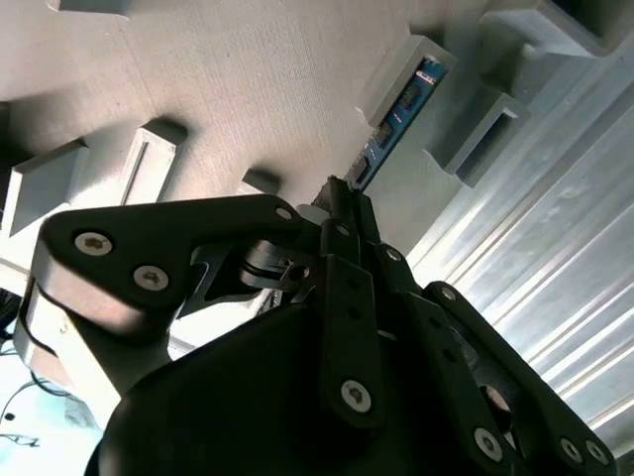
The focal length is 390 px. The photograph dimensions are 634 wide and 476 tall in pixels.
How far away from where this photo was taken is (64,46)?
156mm

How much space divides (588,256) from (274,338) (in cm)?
19.5

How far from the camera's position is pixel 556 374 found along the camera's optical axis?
0.243 meters

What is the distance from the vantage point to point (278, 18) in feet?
0.493

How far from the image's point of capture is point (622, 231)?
19.6 cm

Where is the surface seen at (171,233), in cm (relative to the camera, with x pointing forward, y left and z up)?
(8.9, 3.3, 0.0)

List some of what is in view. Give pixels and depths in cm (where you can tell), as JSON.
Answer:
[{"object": "narrow slotted holder", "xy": [392, 72]}, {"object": "plate", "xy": [247, 80], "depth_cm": 16.1}]

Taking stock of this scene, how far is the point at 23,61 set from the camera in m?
0.160

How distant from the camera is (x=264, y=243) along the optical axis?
0.110 metres

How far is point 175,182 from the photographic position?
183 mm

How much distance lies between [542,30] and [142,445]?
153 mm

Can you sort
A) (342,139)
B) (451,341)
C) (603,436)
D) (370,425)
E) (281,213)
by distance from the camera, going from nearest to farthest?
(370,425) < (451,341) < (281,213) < (342,139) < (603,436)

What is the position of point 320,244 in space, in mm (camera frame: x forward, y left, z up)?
(115, -1, -3)

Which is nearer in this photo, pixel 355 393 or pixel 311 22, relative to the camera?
pixel 355 393

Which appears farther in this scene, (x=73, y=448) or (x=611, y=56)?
(x=73, y=448)

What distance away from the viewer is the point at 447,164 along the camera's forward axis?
6.38 inches

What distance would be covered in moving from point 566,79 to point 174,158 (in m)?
0.170

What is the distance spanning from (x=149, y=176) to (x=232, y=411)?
0.451ft
